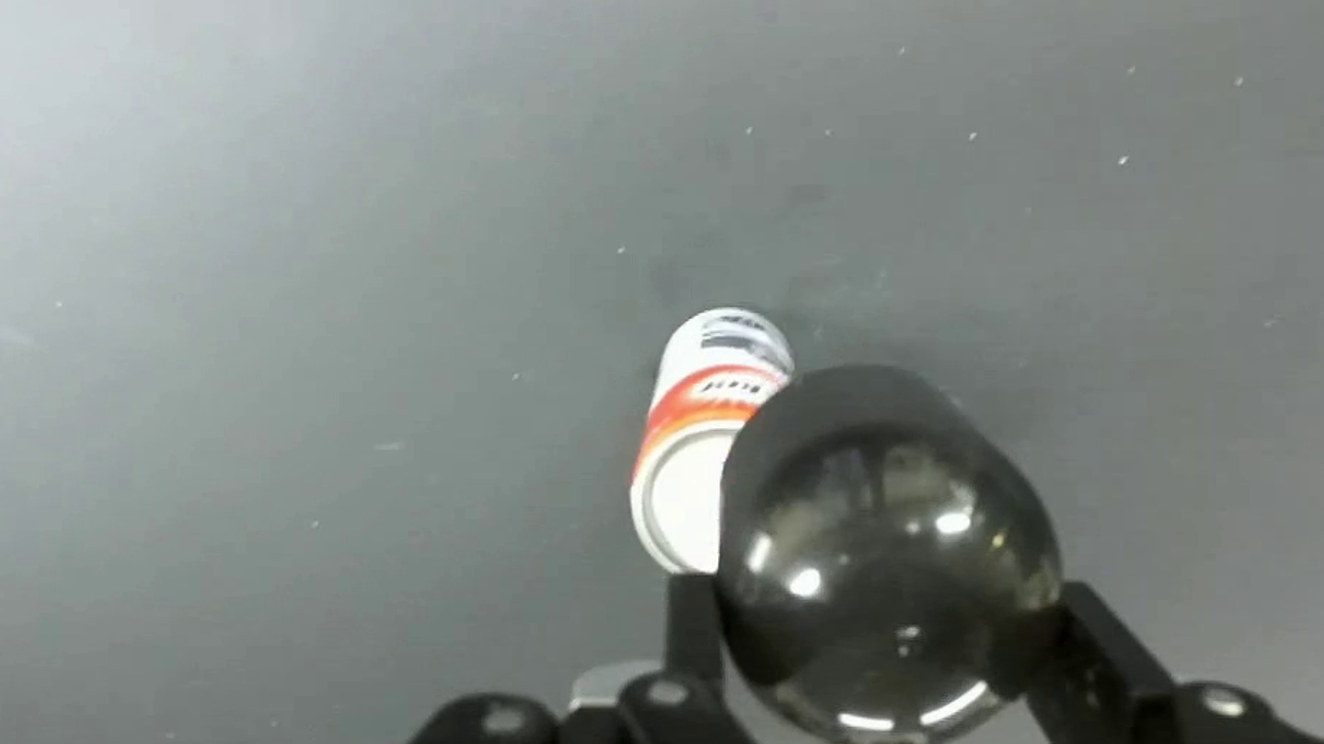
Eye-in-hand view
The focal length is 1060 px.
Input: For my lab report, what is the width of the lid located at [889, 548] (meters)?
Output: roughly 0.057 meters
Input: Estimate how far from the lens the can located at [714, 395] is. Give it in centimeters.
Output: roughly 30.5 centimeters
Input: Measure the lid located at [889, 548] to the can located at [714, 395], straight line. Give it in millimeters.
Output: roughly 167 millimeters
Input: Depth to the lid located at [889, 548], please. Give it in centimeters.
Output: roughly 14.5 centimeters
